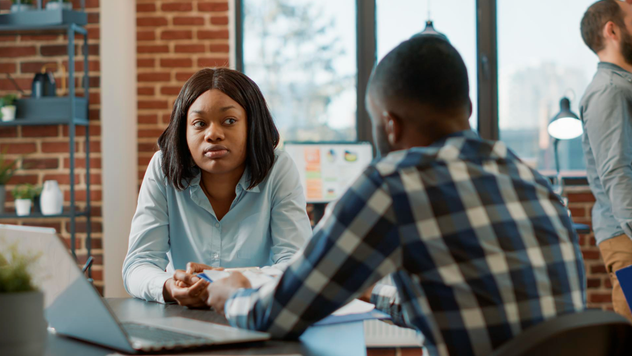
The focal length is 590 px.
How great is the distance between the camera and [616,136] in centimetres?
224

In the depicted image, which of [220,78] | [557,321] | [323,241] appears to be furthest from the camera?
[220,78]

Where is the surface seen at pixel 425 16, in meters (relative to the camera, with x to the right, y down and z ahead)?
(0.63, -0.93, 3.38)

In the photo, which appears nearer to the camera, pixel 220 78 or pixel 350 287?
pixel 350 287

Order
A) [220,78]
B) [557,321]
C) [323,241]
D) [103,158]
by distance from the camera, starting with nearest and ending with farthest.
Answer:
[557,321] → [323,241] → [220,78] → [103,158]

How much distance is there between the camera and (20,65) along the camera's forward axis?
3.03 m

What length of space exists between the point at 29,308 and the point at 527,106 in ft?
10.2

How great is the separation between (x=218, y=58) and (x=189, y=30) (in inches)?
8.9

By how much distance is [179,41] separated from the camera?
3.30 meters

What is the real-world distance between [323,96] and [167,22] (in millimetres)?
981

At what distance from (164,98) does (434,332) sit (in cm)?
273

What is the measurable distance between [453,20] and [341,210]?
2.80 metres

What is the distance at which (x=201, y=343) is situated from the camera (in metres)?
0.90

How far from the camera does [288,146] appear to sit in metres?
3.11

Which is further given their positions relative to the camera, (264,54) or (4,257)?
(264,54)

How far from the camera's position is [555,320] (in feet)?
2.31

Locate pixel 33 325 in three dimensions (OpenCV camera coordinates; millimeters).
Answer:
(-367, 191, 756)

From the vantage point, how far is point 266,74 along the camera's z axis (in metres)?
3.44

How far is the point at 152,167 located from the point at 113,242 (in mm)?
1536

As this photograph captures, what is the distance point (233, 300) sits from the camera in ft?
3.34

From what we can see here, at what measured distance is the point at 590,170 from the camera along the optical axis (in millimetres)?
2419

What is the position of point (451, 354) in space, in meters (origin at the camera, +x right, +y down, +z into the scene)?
(0.19, 0.25, 0.83)

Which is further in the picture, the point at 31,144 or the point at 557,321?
the point at 31,144
